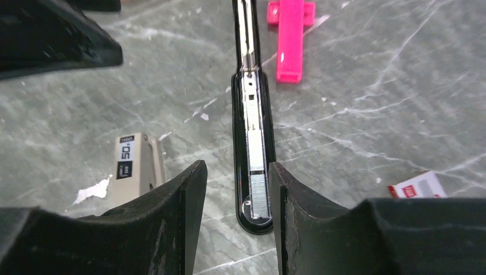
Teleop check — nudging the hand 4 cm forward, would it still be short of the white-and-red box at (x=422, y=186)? Nope
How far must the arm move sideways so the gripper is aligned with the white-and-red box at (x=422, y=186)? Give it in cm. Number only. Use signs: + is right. 16.0
